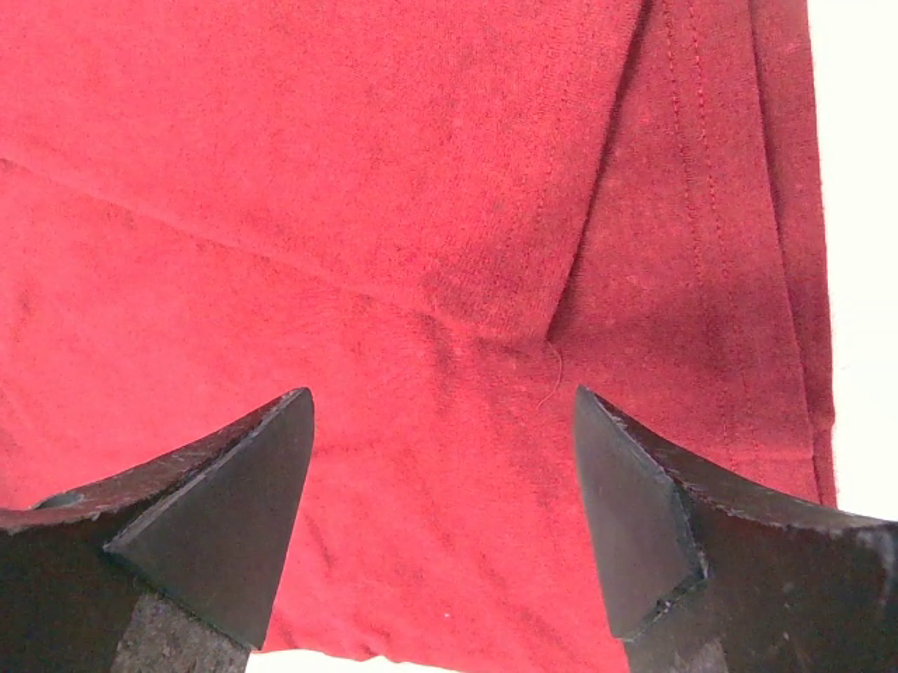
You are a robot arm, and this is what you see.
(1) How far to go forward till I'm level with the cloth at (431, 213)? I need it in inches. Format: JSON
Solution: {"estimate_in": 2.6}
